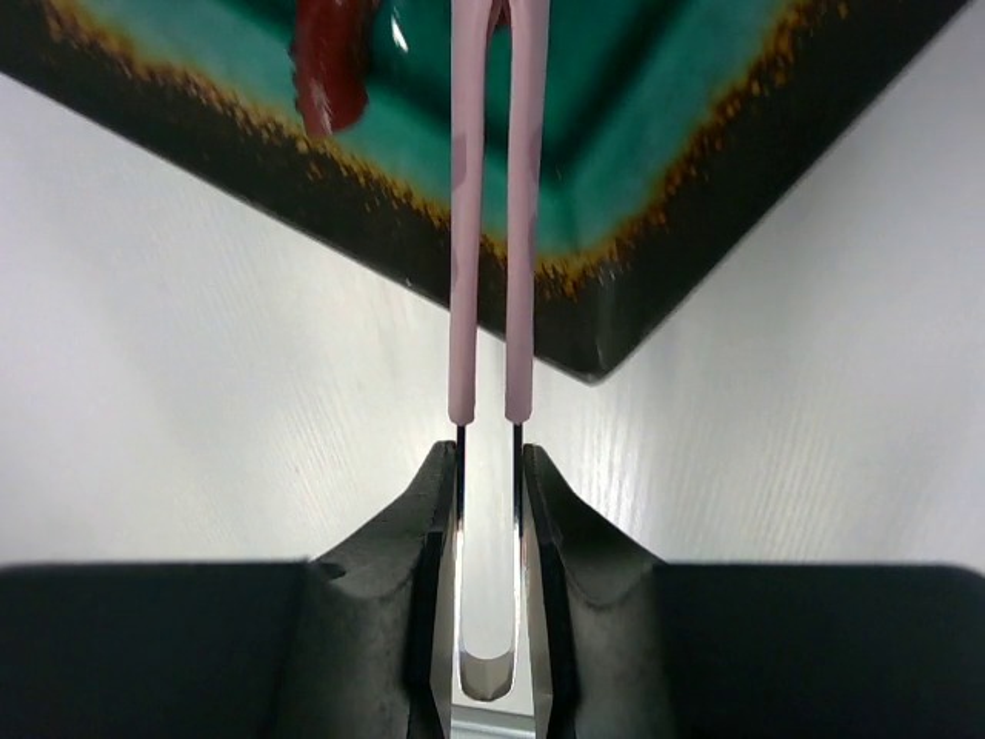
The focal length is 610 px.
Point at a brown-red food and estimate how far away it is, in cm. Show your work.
Pixel: (327, 70)
Edge pixels: (295, 65), (367, 71)
Apparent size = √((367 − 295)² + (71 − 65)²) = 72 px
Physical size ≈ 1.7 cm
Distance = focal length × physical size ÷ apparent size = 610 × 1.7 ÷ 72 = 14.4 cm
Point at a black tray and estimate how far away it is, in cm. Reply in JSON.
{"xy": [231, 145], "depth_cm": 15.8}
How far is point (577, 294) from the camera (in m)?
0.174
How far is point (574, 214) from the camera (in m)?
0.163
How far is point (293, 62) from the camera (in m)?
0.147
